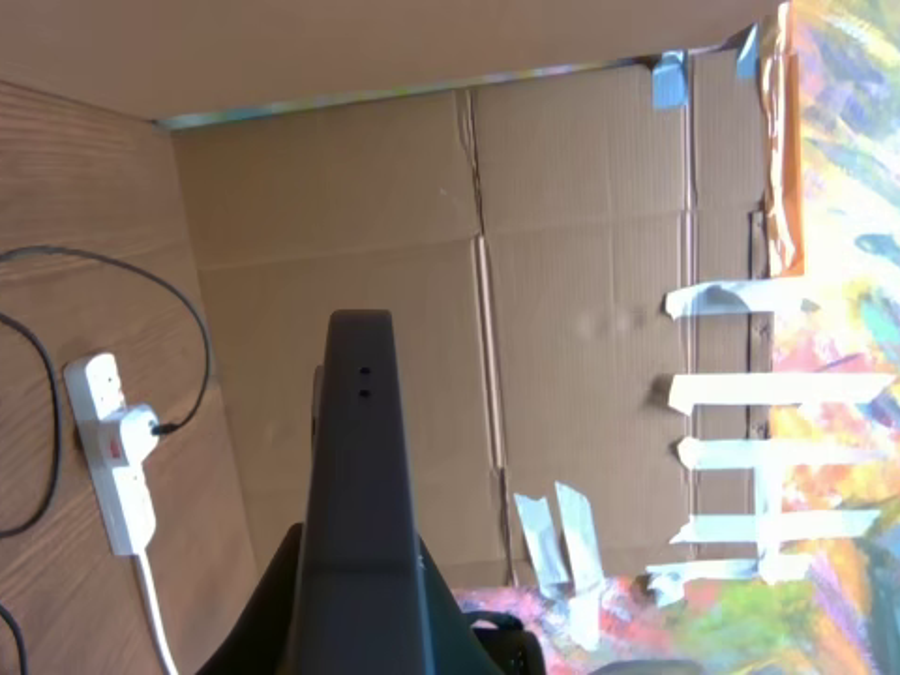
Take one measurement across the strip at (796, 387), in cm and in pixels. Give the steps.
Physical span ≈ 33.6 cm
Edges: (669, 395), (890, 382)
Span in pixels = √((890 - 669)² + (395 - 382)²) = 221 px
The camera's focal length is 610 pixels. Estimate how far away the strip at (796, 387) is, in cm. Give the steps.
Depth = focal length · physical span / span in pixels = 610 · 33.6 / 221 = 92.7 cm
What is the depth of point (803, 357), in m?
0.924
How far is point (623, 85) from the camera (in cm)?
84.2
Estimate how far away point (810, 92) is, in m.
0.834
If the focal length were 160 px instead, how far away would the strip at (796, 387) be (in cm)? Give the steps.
Depth = focal length · physical span / span in pixels = 160 · 33.6 / 221 = 24.3 cm
